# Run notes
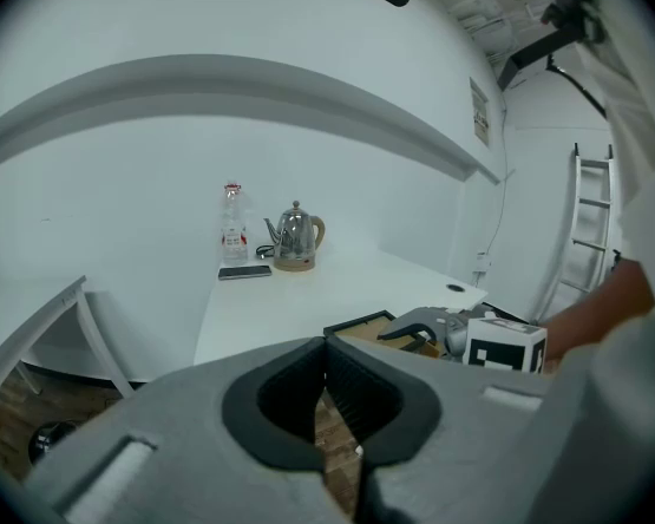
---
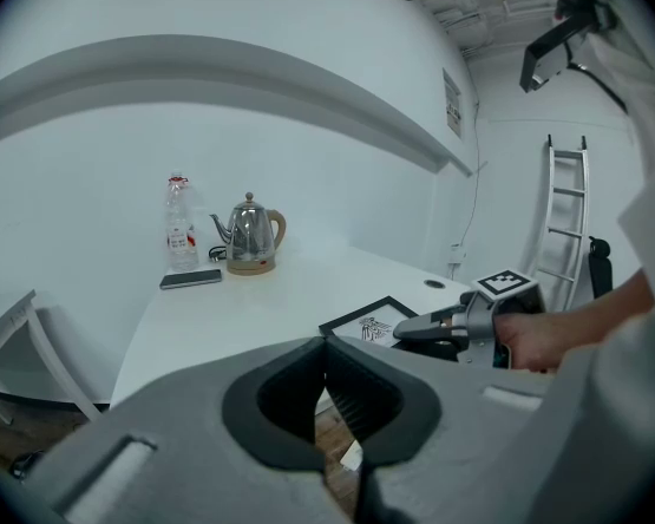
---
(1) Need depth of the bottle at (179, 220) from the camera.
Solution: Approximately 43.8 centimeters
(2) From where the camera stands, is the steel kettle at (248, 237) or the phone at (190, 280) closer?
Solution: The phone
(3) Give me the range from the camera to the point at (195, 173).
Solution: Approximately 47.1 centimeters
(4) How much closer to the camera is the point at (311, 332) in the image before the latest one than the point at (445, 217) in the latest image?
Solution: 111.6 centimeters
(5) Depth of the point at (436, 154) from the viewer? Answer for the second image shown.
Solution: Approximately 119.3 centimeters
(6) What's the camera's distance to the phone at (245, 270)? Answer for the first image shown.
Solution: Approximately 54.9 centimeters
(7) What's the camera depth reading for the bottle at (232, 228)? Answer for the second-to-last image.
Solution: Approximately 56.2 centimeters
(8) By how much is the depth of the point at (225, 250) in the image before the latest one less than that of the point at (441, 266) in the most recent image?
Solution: 105.3 centimeters
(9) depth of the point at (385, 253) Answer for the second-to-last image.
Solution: Approximately 93.4 centimeters
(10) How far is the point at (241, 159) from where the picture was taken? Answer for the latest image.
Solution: Approximately 54.4 centimeters
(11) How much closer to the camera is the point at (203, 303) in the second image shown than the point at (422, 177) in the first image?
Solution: 67.4 centimeters
